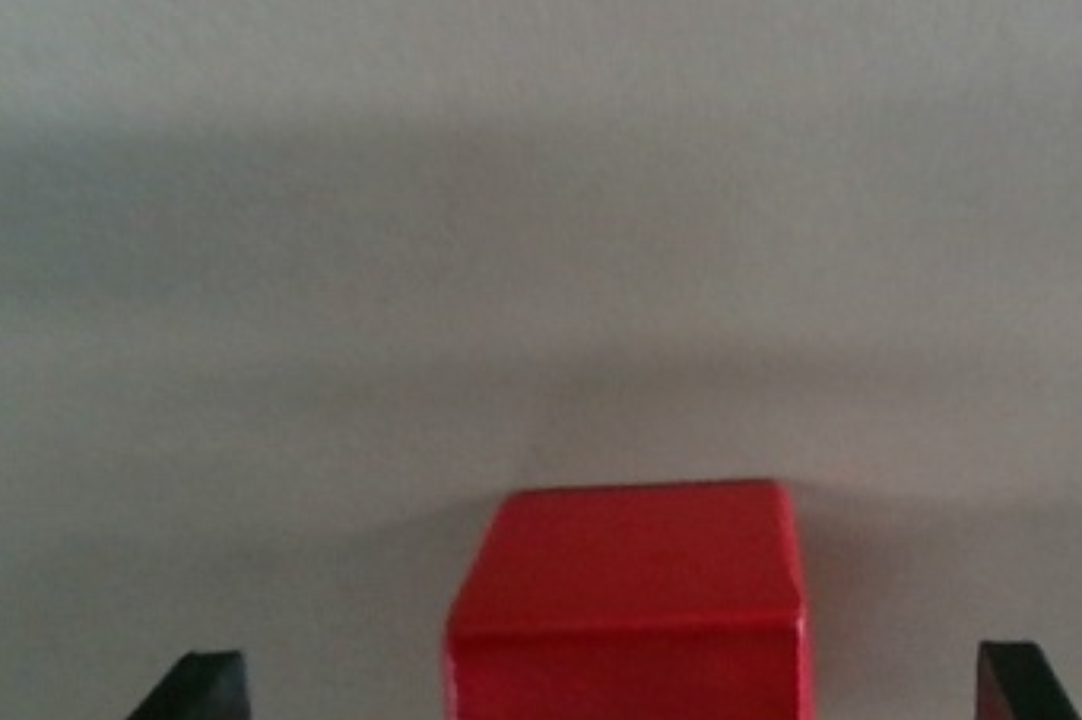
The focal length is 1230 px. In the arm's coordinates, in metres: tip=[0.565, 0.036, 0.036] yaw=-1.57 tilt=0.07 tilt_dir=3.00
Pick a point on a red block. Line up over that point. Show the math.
Red block: at (629, 708)
Going straight down, the gripper lands at: (621, 671)
Gap right in the image: about 0.002 m
Gap up in the image: about -0.003 m
Image right, in the arm's axes = (cos(yaw), sin(yaw)) = (cos(-1.57), sin(-1.57)) = (0.001, -1.000)
Image up, in the arm's axes = (-sin(yaw), cos(yaw)) = (1.000, 0.001)
Move = gap right * image right + gap up * image up = 0.002 * (0.001, -1.000) + (-0.003) * (1.000, 0.001) = (-0.003, -0.002) m
Target = tip + move = (0.565, 0.036) + (-0.003, -0.002) = (0.562, 0.034) m
Distance to move = sqrt((-0.003)^2 + (-0.002)^2) = 0.004 m
Already lined up (within 0.02 m)? 0.004 < 0.02, so yes
